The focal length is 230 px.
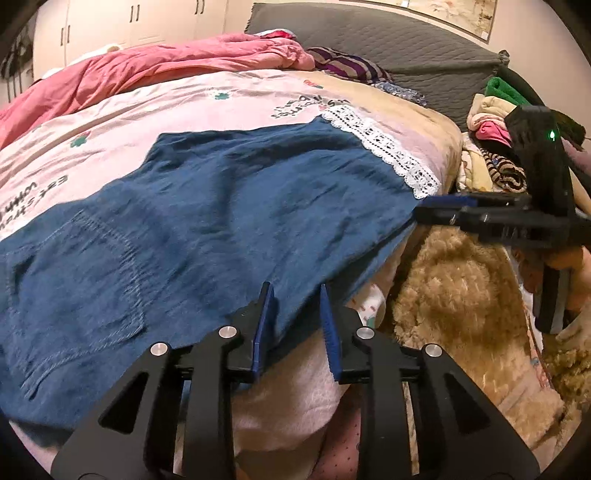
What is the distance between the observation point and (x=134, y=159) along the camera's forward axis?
21.5 centimetres

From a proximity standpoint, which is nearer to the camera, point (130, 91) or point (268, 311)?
point (268, 311)

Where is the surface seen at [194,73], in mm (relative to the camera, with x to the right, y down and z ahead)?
(-364, -585, 609)

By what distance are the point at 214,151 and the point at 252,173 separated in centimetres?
6.0

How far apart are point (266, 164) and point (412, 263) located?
217 millimetres

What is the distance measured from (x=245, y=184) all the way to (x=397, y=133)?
0.357 m

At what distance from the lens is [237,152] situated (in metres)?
0.201

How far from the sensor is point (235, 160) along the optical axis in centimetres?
19.6

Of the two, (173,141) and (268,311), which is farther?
(173,141)

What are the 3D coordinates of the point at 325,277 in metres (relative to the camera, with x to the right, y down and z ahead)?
(0.020, 0.028, 0.147)

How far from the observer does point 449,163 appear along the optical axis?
481 millimetres

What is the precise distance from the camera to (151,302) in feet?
0.344

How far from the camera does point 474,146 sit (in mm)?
652

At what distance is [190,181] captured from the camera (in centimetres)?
17.8

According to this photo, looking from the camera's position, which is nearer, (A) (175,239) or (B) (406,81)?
(A) (175,239)

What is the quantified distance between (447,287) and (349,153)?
7.76 inches

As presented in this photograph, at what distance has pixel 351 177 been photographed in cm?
22.9

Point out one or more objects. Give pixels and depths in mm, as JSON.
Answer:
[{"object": "bed", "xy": [228, 107], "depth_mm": 355}]
